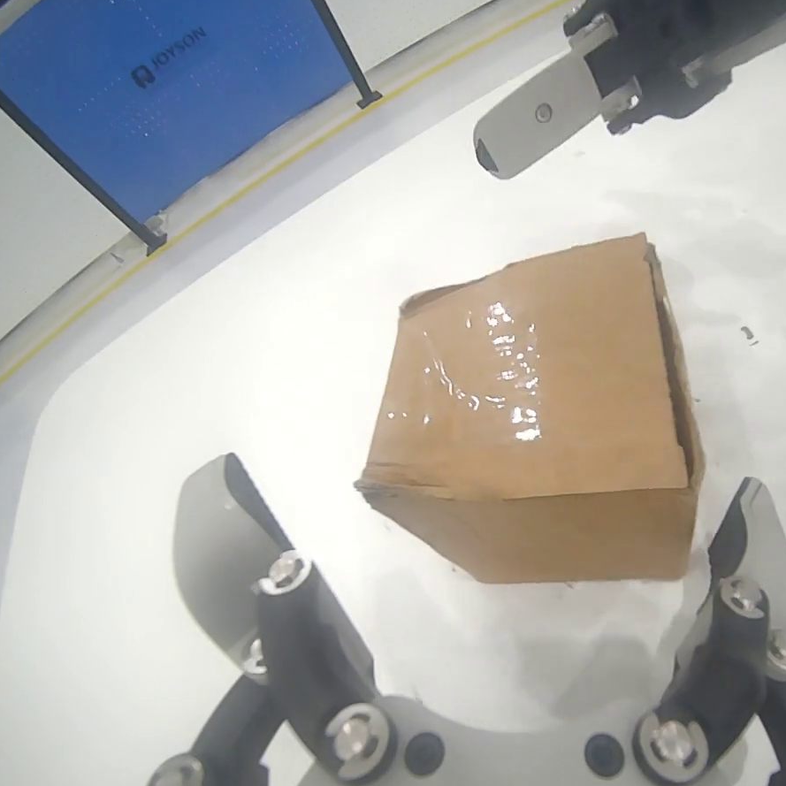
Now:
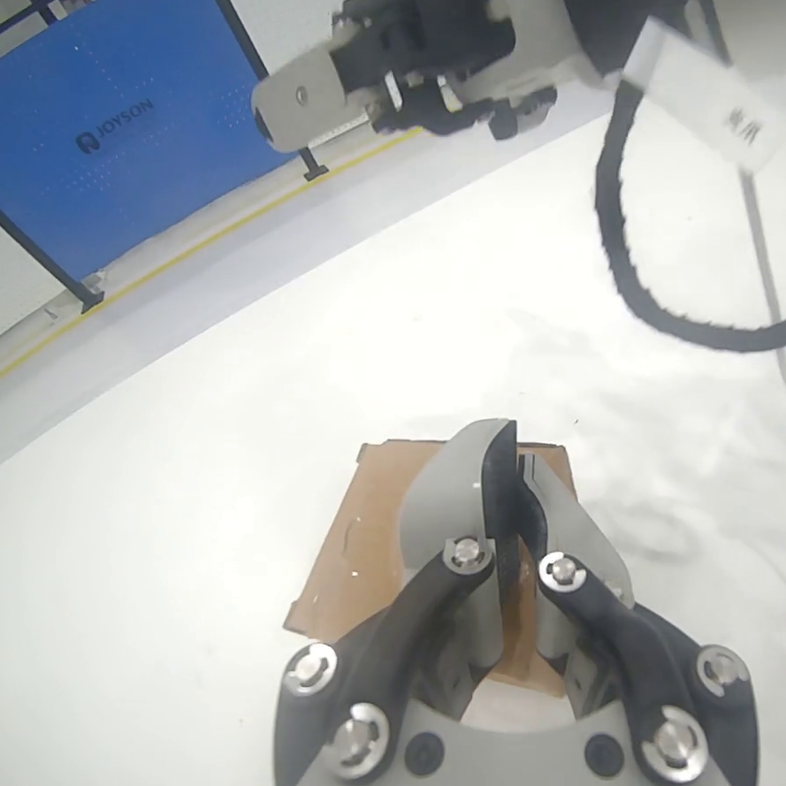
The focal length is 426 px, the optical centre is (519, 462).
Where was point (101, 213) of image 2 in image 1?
[158, 152]
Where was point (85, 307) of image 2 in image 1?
[149, 249]
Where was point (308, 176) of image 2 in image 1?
[361, 103]
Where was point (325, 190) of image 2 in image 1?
[379, 117]
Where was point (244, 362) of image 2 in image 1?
[372, 219]
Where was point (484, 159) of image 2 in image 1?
hidden
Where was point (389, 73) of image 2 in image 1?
moved
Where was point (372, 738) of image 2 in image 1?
on the gripper
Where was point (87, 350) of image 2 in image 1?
[154, 291]
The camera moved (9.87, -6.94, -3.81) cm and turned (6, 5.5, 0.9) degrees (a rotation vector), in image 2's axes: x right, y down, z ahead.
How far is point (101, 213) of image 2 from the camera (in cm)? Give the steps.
In image 1: (158, 152)
Lens distortion: too large to triangulate
Estimated depth ≈ 210.6 cm
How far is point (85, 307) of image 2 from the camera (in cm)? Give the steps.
In image 1: (149, 249)
Lens distortion: too large to triangulate
Estimated depth ≈ 235.1 cm
